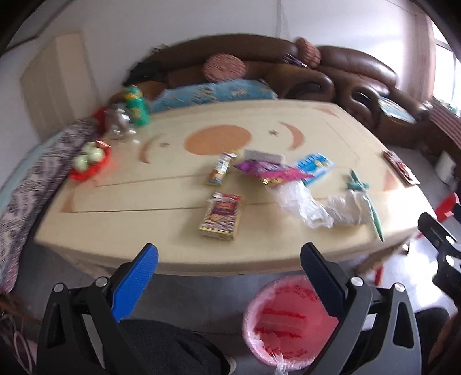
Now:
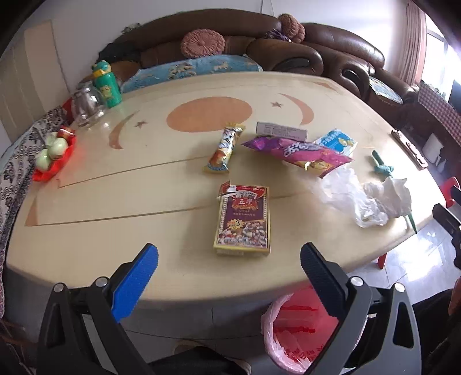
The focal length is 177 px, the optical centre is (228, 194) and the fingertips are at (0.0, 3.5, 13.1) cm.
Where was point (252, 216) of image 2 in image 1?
[228, 213]
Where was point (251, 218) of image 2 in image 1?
[227, 214]
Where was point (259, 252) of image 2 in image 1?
[228, 235]
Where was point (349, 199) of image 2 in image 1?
[298, 205]
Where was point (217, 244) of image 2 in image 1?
[201, 227]
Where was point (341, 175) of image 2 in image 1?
[292, 187]
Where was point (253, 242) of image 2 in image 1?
[224, 228]
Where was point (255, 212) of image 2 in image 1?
[231, 211]
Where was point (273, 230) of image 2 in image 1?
[243, 225]
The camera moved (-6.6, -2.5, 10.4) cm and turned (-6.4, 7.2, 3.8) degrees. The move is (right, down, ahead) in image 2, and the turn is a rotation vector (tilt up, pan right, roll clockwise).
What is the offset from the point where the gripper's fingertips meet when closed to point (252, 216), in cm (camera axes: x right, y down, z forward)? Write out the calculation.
Same point in image 1: (228, 213)
Lens distortion: small
Without the rotation = (228, 213) rotated by (6.4, -7.2, -3.8) degrees = (206, 194)
Parallax in x = 206 − 252 = -46 px
Pixels from centre = 206 − 228 = -22 px
Depth = (focal length × move right − pixels from centre × move ahead) / parallax = (177 × (-6.6) − (-22) × 10.4) / (-46) = (-1168.2 − (-228.8)) / (-46) = -939.4 / (-46) = 20.4 cm
Right of the camera = (x − centre x) × depth / focal length = (252 − 228) × 20.4 / 177 = 2.8 cm
Down from the camera = (y − centre y) × depth / focal length = (216 − 194) × 20.4 / 177 = 2.5 cm
From the fingertips = (right, down, depth) − fingertips = (2.8, 2.5, 20.4) − (0.0, 3.5, 13.1) = (2.8, -1.0, 7.3) cm
Is that point where the fingertips would close? no
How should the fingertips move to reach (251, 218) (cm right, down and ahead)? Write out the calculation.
Same point in image 1: (227, 214)
Lens distortion: small
Without the rotation = (227, 214) rotated by (6.4, -7.2, -3.8) degrees = (205, 195)
Parallax in x = 205 − 251 = -46 px
Pixels from centre = 205 − 228 = -23 px
Depth = (focal length × move right − pixels from centre × move ahead) / parallax = (177 × (-6.6) − (-23) × 10.4) / (-46) = (-1168.2 − (-239.2)) / (-46) = -929 / (-46) = 20.2 cm
Right of the camera = (x − centre x) × depth / focal length = (251 − 228) × 20.2 / 177 = 2.6 cm
Down from the camera = (y − centre y) × depth / focal length = (218 − 194) × 20.2 / 177 = 2.7 cm
From the fingertips = (right, down, depth) − fingertips = (2.6, 2.7, 20.2) − (0.0, 3.5, 13.1) = (2.6, -0.8, 7.1) cm
Is that point where the fingertips would close? no
